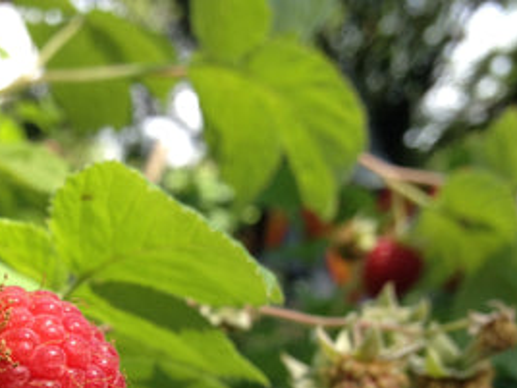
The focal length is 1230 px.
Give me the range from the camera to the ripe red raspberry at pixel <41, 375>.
About 14.4 cm from the camera.

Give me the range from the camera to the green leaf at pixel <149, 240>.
About 17.6 cm from the camera.

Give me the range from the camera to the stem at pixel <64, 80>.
About 26.2 cm from the camera.

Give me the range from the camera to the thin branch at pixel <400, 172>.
About 33.6 cm from the camera.

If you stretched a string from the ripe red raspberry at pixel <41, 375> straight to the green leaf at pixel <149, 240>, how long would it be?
About 4.0 cm apart.

